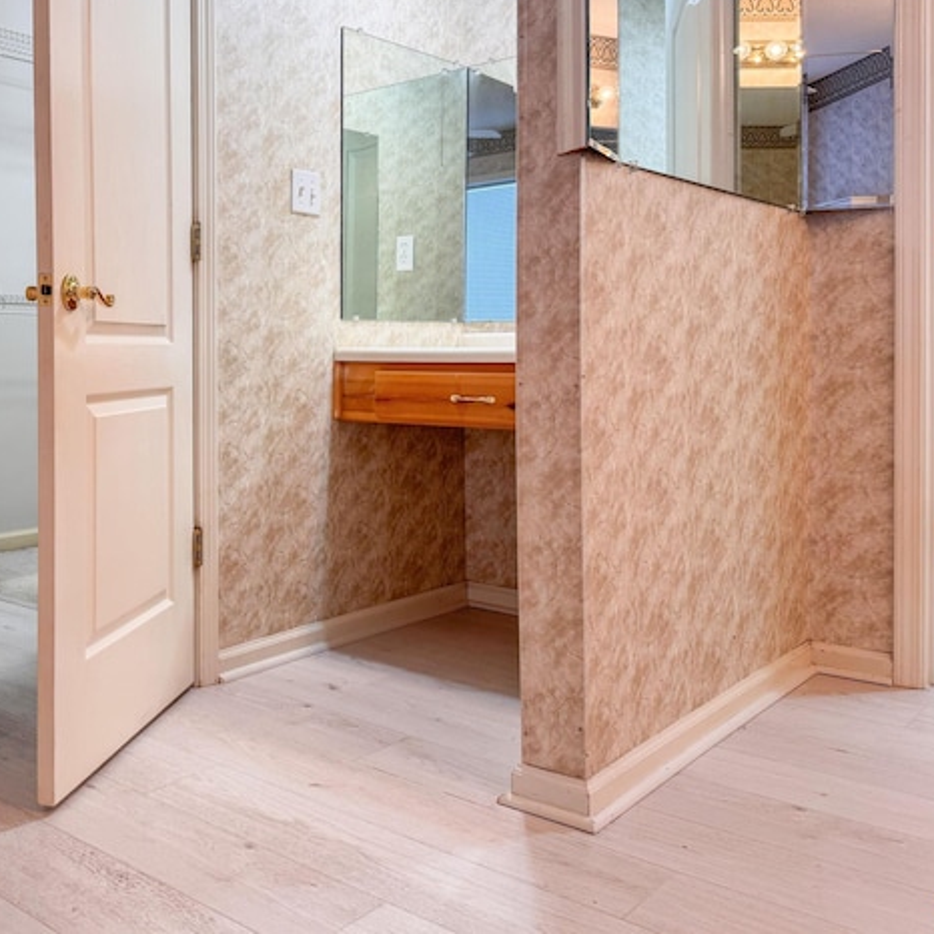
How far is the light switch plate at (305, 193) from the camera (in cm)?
257.0
